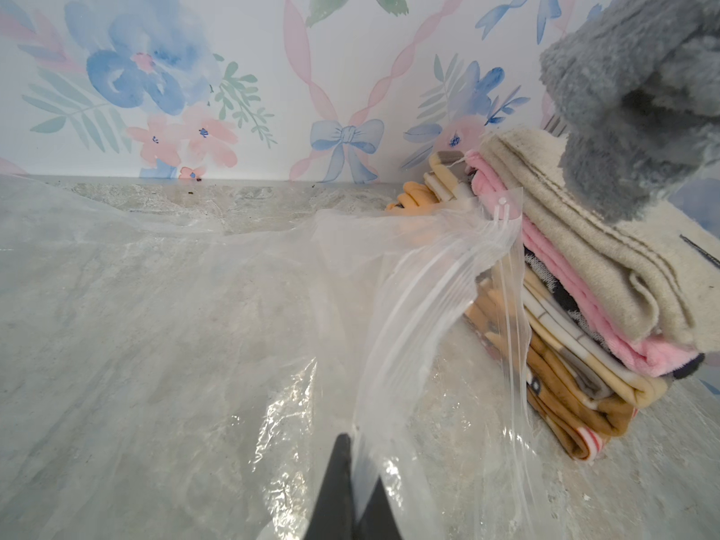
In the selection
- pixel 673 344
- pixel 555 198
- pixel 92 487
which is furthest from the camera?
pixel 555 198

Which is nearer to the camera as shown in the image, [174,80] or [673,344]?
[673,344]

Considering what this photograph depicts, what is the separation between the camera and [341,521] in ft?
0.202

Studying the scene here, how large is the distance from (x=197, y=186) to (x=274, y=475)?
1.290 feet

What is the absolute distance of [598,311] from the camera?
1.103 feet

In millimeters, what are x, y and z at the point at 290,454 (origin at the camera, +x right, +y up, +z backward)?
(-62, -155, -267)

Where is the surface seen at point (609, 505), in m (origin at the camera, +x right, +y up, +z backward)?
(0.267, -0.236, -0.326)

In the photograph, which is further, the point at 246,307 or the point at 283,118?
the point at 283,118

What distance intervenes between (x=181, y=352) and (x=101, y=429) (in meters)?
0.079

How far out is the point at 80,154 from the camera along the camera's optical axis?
16.19 inches

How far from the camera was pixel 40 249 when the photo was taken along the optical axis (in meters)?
0.323

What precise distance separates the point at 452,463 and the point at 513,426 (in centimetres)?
9.7

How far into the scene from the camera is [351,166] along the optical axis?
599 mm

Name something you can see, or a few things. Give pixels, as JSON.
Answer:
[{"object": "vacuum bag", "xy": [418, 289]}]

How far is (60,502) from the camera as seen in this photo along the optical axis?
207mm

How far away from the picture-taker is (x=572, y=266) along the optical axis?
34.9 centimetres

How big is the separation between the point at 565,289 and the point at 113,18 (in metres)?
0.610

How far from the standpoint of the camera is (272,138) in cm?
50.1
